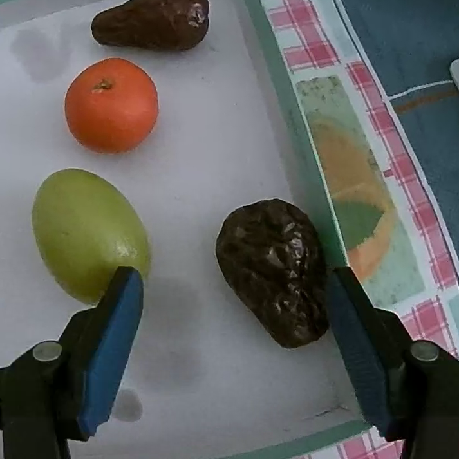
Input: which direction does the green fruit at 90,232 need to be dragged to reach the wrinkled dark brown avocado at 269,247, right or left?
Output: right
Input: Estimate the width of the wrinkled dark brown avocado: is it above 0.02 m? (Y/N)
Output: Y
